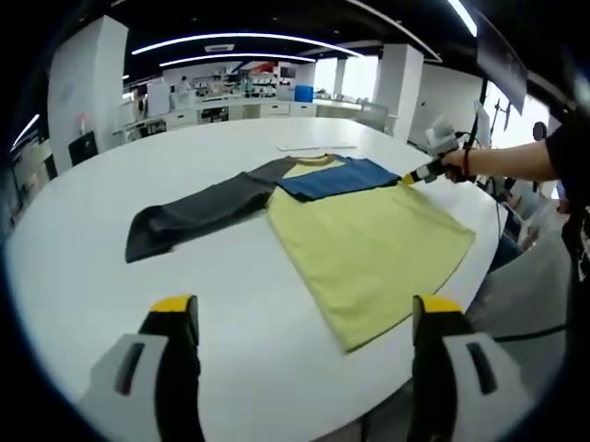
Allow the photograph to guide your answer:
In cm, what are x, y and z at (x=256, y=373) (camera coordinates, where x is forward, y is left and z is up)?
(12.5, 4.1, -13.8)

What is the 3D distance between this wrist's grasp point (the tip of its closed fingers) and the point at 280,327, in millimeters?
74

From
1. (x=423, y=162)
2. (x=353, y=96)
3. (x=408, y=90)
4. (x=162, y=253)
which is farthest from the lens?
(x=353, y=96)

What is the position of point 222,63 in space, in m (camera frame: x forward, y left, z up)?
(4.552, 2.721, 5.157)

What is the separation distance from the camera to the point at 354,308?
0.620 ft

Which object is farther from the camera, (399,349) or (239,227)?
(239,227)

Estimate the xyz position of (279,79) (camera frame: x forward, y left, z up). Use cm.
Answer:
(454.8, 68.9, 394.4)

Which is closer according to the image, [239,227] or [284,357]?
[284,357]

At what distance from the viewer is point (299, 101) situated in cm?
243.4

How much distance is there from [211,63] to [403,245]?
24.085 ft

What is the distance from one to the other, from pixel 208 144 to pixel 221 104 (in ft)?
6.521

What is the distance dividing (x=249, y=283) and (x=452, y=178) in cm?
44.9

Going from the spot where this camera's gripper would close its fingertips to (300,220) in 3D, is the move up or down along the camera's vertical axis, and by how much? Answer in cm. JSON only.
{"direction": "up", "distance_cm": 4.5}

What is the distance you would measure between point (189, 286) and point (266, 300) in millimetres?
93

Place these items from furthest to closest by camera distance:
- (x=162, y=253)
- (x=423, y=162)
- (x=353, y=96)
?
(x=353, y=96), (x=423, y=162), (x=162, y=253)

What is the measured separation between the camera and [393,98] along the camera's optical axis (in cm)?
364.8

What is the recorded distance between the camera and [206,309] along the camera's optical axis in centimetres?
16.8

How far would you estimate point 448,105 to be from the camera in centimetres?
330.9

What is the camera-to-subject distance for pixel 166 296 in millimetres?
168

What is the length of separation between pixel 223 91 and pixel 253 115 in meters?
3.654

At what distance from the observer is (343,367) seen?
0.444 feet

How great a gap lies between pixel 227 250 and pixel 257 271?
5.5cm

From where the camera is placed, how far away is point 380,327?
6.67 inches

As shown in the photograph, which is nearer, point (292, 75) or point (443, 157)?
point (443, 157)

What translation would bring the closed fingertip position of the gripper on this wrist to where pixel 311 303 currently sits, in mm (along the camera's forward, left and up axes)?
(67, -10, -42)

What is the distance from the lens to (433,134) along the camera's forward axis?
0.332m

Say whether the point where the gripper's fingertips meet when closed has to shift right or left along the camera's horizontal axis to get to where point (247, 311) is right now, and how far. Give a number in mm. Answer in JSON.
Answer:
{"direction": "left", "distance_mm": 55}
